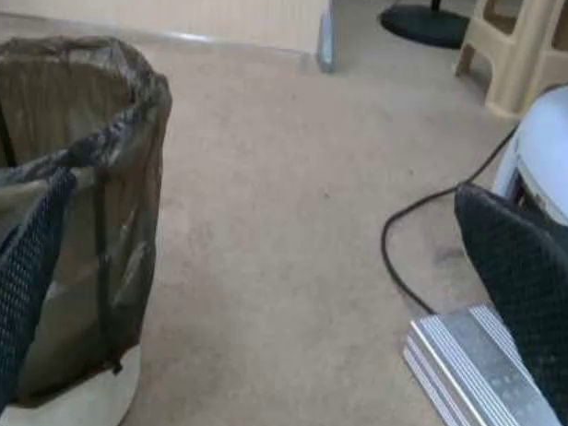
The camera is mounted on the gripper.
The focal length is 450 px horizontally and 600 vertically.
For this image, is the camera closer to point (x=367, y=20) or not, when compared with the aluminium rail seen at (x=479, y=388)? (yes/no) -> no
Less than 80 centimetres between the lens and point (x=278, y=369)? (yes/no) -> yes
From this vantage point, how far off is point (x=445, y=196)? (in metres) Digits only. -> 0.926
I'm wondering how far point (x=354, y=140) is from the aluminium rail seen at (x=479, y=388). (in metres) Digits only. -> 0.611
